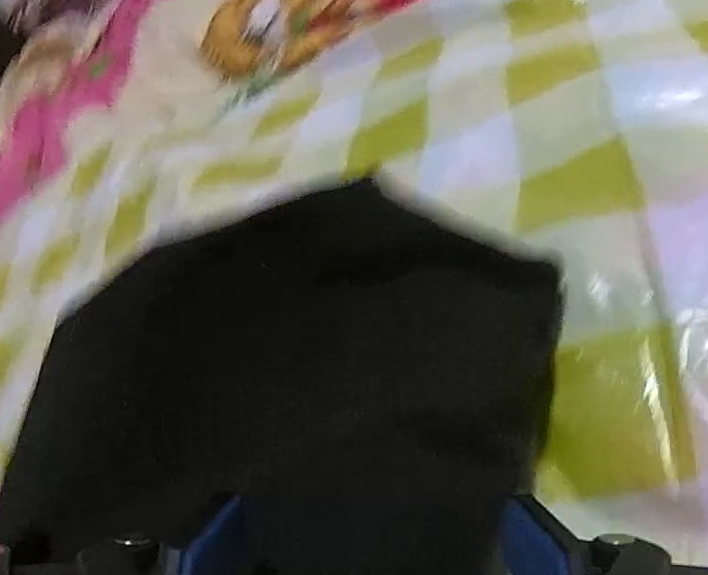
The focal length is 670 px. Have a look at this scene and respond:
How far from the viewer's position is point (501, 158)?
0.324 metres

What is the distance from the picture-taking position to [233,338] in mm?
234

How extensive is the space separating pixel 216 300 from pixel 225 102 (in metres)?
0.475

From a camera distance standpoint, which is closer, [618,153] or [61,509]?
[61,509]

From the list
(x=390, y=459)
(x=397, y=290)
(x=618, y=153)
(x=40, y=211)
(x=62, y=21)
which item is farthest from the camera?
(x=62, y=21)

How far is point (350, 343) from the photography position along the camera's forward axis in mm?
222

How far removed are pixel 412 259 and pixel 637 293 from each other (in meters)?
0.081

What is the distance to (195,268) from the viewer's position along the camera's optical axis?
0.808ft

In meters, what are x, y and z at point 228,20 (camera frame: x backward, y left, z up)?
(-0.735, 0.146, 0.314)

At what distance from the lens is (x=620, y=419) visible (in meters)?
0.199

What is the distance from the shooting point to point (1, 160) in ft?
2.797

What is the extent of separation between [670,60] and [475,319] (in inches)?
7.98

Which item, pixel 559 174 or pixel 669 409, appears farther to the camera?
pixel 559 174

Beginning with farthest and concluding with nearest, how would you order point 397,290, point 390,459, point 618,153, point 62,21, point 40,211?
1. point 62,21
2. point 40,211
3. point 618,153
4. point 397,290
5. point 390,459

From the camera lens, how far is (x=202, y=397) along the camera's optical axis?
0.227 meters

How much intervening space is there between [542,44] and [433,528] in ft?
1.055

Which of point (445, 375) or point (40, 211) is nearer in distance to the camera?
point (445, 375)

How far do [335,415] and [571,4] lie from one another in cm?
35.7

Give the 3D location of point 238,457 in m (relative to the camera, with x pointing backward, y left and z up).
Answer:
(-0.210, 0.038, -0.054)

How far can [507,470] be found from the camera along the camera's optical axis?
7.40 inches

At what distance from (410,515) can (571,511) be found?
2.21 inches

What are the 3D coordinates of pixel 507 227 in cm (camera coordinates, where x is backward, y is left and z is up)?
(-28.0, -6.5, 2.6)

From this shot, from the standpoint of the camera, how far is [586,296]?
232mm
